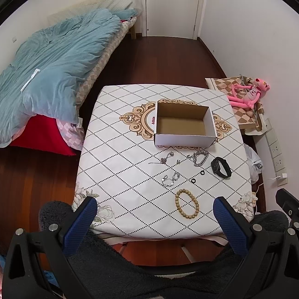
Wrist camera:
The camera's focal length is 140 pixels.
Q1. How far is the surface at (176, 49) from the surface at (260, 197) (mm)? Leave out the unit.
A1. 1983

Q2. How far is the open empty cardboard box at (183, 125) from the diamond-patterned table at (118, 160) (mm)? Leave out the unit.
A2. 243

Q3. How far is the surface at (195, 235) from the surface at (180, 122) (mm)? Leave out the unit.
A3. 362

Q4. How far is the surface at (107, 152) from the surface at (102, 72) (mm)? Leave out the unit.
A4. 1316

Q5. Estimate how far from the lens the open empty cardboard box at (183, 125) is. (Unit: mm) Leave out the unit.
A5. 467

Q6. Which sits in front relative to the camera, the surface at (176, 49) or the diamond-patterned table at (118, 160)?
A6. diamond-patterned table at (118, 160)

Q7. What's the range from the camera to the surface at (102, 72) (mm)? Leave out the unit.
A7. 1337

